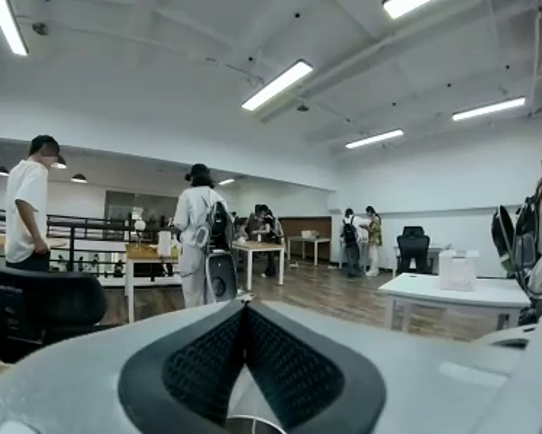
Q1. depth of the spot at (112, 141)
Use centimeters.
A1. The spot at (112, 141) sits about 271.9 cm away.

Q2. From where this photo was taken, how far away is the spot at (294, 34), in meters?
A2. Maybe 2.343 m.

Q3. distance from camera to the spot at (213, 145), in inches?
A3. That's 150.3 in.

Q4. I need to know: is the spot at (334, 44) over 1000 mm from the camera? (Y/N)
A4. Y

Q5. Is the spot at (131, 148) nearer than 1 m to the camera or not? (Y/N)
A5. N

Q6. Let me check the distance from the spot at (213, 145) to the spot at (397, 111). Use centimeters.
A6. ~369.1 cm

